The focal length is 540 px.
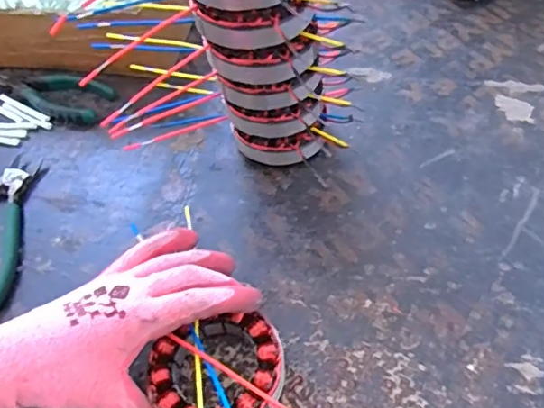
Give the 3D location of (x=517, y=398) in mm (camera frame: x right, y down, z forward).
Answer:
(162, 127, 353)

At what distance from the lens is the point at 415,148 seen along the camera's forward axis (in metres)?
0.482

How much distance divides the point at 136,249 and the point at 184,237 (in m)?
0.034

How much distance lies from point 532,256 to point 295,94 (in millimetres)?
223

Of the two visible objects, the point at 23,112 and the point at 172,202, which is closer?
the point at 172,202

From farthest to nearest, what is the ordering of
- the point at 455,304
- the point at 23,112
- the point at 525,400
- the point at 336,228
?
the point at 23,112 > the point at 336,228 > the point at 455,304 > the point at 525,400

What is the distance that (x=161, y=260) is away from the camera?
376 mm

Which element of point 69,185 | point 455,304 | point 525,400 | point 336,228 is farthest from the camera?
point 69,185

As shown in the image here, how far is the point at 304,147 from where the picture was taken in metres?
0.477

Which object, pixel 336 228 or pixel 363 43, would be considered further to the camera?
pixel 363 43

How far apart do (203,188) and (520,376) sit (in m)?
0.288

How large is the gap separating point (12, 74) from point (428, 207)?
44.2 cm

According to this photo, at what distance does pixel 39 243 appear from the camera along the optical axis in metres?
0.463

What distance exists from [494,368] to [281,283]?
0.535 ft

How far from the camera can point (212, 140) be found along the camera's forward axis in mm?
509

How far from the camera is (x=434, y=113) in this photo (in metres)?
0.501

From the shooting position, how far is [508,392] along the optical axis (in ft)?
1.166

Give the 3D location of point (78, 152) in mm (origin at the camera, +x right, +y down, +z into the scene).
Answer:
(-179, -49, 517)

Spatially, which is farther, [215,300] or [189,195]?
[189,195]

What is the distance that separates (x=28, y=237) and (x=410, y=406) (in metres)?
0.328

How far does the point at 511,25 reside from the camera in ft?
1.850

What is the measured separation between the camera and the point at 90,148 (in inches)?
20.36

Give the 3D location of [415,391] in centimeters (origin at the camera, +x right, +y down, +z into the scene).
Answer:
(9.7, 12.4, 36.3)
